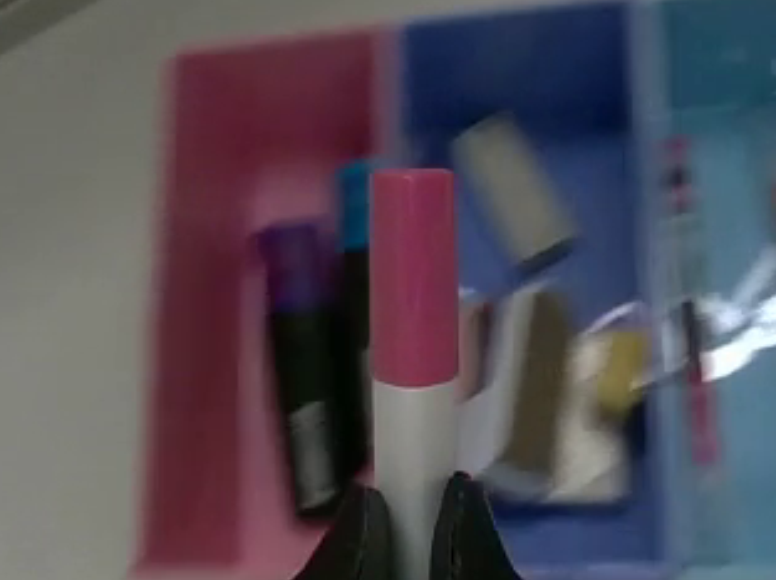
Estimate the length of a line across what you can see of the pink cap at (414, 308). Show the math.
Physical size ≈ 2.7 cm
Edge pixels: (414, 169), (414, 385)
Size in the image = 385 − 169 = 216 px
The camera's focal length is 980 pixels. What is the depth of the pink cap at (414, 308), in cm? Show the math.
Depth = focal length × physical size / size in the image = 980 × 2.7 / 216 = 12.2 cm
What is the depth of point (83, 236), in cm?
38.4
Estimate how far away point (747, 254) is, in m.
0.327
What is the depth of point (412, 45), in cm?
30.3
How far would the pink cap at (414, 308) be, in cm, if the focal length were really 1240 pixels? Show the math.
Depth = focal length × physical size / size in the image = 1240 × 2.7 / 216 = 15.5 cm
